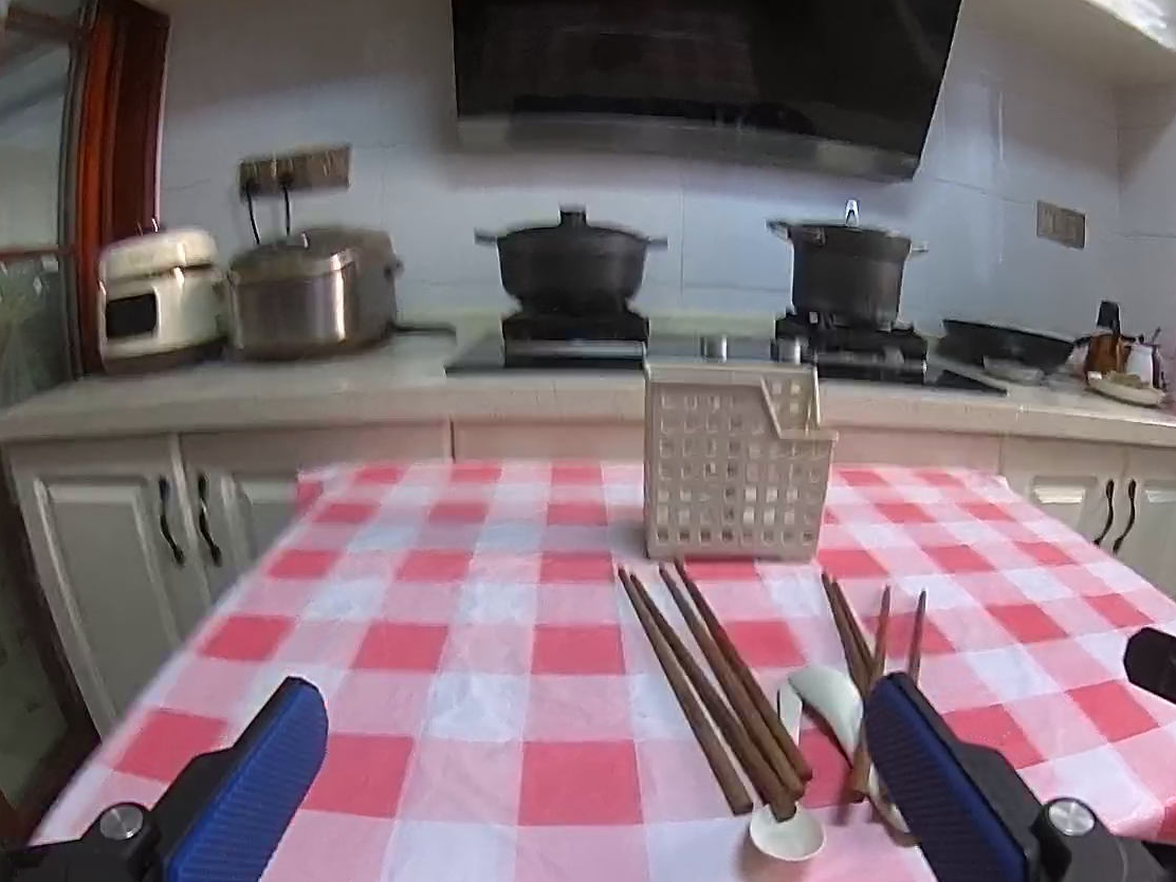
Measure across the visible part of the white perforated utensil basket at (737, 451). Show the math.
Physical size: about 14.4 cm
Opposite edges: (645, 459), (829, 462)
Size in pixels = sqrt((829 - 645)^2 + (462 - 459)^2) = 184 px
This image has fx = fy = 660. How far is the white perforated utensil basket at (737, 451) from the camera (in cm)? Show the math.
Distance from the camera = focal length * physical size / size in pixels = 660 * 14.4 / 184 = 51.7 cm
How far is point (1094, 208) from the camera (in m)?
1.19
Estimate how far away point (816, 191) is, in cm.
119.9
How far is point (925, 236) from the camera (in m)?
1.23
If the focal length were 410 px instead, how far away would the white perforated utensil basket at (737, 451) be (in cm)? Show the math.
Distance from the camera = focal length * physical size / size in pixels = 410 * 14.4 / 184 = 32.1 cm
